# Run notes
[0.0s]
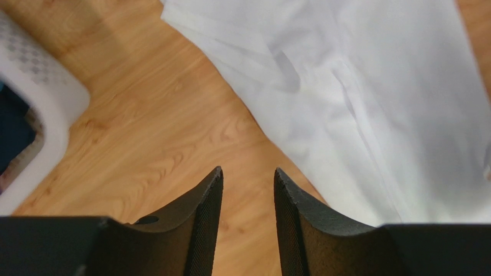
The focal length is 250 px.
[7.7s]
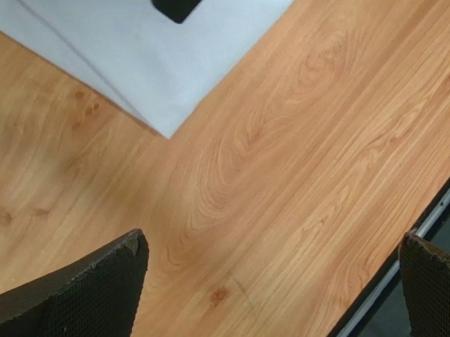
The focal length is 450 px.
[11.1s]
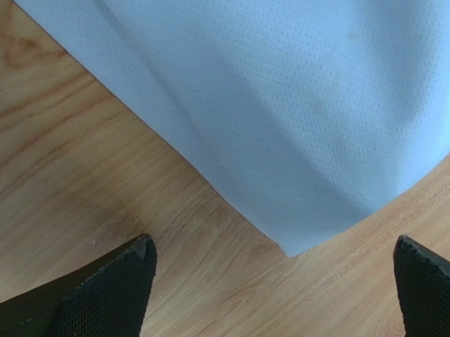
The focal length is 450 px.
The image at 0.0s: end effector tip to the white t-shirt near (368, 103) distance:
17.8 cm
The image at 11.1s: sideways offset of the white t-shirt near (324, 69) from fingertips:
1.3 cm right
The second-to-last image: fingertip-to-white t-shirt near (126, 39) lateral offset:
9.0 cm left
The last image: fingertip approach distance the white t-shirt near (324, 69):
1.3 cm
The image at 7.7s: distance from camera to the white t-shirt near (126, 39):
27.0 cm
